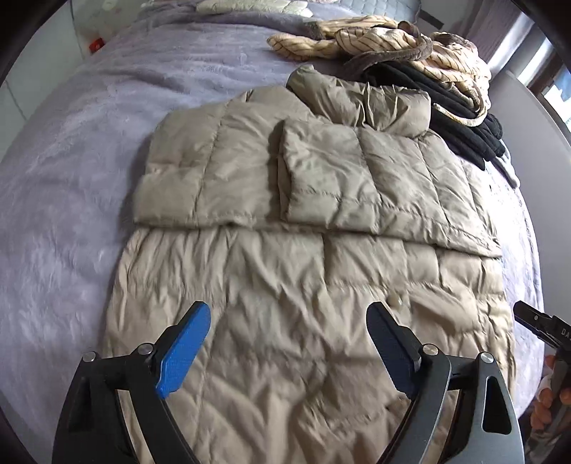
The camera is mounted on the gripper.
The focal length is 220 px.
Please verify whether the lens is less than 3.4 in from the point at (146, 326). no
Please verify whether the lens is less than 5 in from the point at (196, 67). no
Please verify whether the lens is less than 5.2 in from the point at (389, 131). no
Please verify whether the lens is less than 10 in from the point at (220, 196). yes
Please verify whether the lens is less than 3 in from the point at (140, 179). no
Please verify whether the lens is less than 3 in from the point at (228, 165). no
